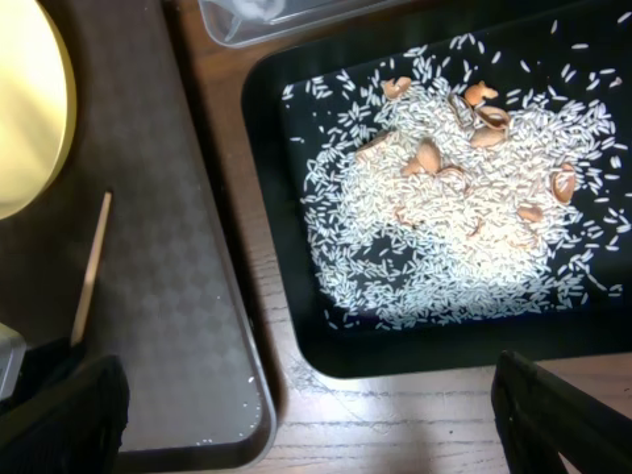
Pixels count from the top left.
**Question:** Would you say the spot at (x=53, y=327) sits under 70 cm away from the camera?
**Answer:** Yes.

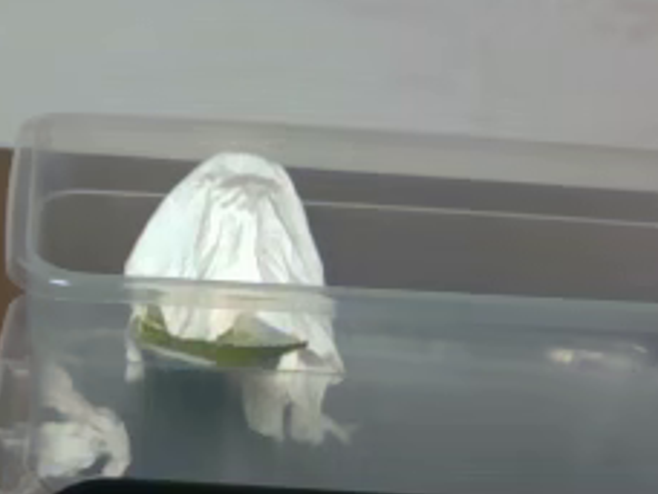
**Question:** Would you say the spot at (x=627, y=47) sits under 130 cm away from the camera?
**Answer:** Yes.

